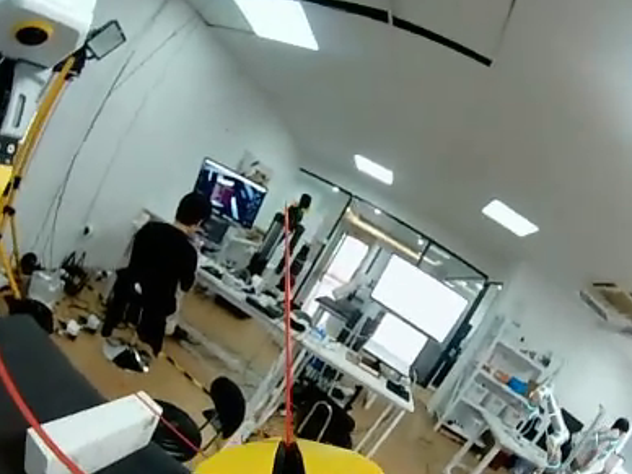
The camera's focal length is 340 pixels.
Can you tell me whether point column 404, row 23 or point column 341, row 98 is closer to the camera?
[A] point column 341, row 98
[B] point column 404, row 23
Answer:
[B] point column 404, row 23
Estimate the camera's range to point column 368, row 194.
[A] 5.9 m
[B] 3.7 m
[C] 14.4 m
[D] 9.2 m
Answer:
[A] 5.9 m
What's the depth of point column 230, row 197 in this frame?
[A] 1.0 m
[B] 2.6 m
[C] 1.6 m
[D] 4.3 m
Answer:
[B] 2.6 m
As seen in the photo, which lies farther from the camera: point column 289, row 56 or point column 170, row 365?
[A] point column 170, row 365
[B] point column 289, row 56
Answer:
[B] point column 289, row 56
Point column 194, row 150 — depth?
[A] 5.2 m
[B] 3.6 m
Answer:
[B] 3.6 m
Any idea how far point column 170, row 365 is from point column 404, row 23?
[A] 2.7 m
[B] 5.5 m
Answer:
[A] 2.7 m
